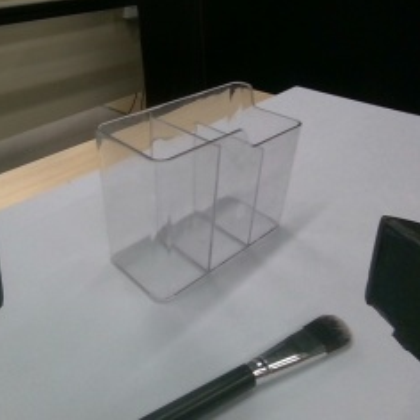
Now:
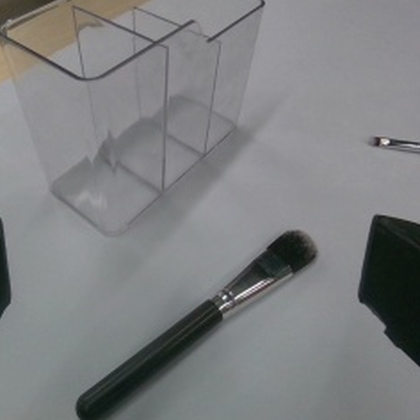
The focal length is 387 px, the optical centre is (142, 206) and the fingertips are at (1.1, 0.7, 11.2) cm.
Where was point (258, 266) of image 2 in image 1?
[293, 341]
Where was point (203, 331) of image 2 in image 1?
[235, 393]
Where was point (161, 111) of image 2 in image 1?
[211, 206]
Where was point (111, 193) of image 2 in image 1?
[164, 266]
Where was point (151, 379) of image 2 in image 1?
out of view
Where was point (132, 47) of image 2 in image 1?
[192, 148]
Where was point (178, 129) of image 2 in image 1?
[225, 222]
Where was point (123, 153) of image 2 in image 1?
[178, 238]
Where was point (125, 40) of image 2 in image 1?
[187, 142]
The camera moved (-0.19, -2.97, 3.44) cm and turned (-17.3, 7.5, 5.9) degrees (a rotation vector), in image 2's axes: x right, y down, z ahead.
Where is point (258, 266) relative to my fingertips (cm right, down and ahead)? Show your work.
In image 1: (293, 341)
Lens distortion: small
With the camera's turn undone = (293, 341) rotated by (17.3, -7.5, -5.9) degrees = (237, 204)
Parallax in y = 204 − 266 = -62 px
Pixels from centre = 204 − 206 = -2 px
Depth = (focal length × move down − pixels from centre × move ahead) / parallax = (387 × (-2.97) − (-2) × 3.44) / (-62) = (-1149.39 − (-6.88)) / (-62) = -1142.51 / (-62) = 18.4 cm
Right of the camera = (x − centre x) × depth / focal length = (258 − 142) × 18.4 / 387 = 5.5 cm
Down from the camera = (y − centre y) × depth / focal length = (266 − 206) × 18.4 / 387 = 2.9 cm
Offset = (right, down, depth) − fingertips = (5.5, 2.9, 18.4) − (1.1, 0.7, 11.2) = (4.4, 2.2, 7.2) cm
Between the fingers? no
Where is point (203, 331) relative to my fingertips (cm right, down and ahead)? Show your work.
In image 1: (235, 393)
Lens distortion: small
With the camera's turn undone = (235, 393) rotated by (17.3, -7.5, -5.9) degrees = (188, 255)
Parallax in y = 255 − 331 = -76 px
Pixels from centre = 255 − 206 = 49 px
Depth = (focal length × move down − pixels from centre × move ahead) / parallax = (387 × (-2.97) − 49 × 3.44) / (-76) = (-1149.39 − 168.56) / (-76) = -1317.95 / (-76) = 17.3 cm
Right of the camera = (x − centre x) × depth / focal length = (203 − 142) × 17.3 / 387 = 2.7 cm
Down from the camera = (y − centre y) × depth / focal length = (331 − 206) × 17.3 / 387 = 5.6 cm
Offset = (right, down, depth) − fingertips = (2.7, 5.6, 17.3) − (1.1, 0.7, 11.2) = (1.6, 4.9, 6.1) cm
Between the fingers? no
